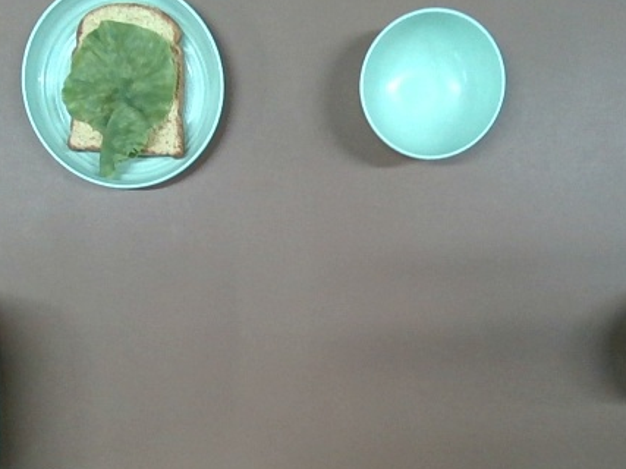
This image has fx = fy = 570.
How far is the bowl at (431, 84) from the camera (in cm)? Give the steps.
Actual size ≈ 13.7 cm
Edge pixels: (432, 8), (432, 159)
Apparent size = 159 − 8 = 151 px
Depth = focal length × actual size ÷ apparent size = 570 × 13.7 ÷ 151 = 51.7 cm
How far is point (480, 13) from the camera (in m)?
0.57
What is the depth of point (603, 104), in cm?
58.1
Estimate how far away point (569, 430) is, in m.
0.64
